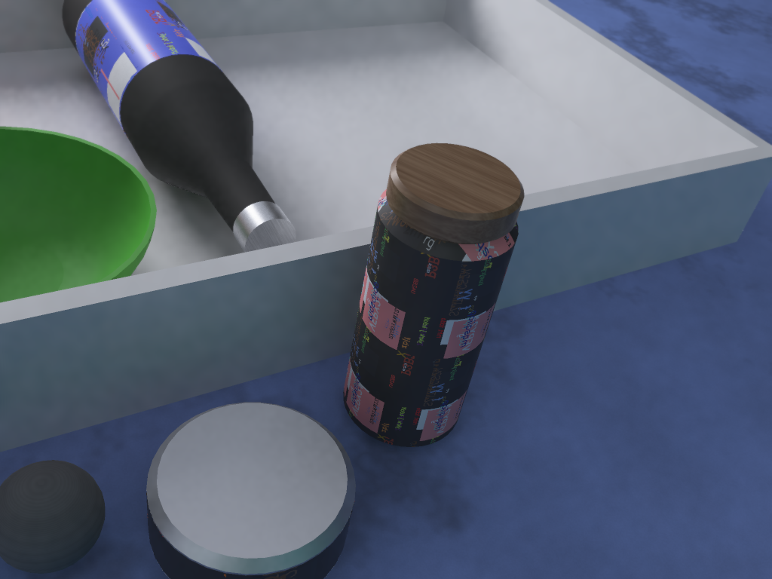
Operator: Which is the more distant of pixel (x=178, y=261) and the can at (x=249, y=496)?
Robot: pixel (x=178, y=261)
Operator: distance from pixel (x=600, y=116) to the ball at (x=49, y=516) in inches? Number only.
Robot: 21
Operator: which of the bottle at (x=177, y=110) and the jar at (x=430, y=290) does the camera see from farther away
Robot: bottle
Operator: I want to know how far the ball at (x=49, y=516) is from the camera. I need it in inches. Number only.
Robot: 12
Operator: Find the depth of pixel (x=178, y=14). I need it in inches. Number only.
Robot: 27
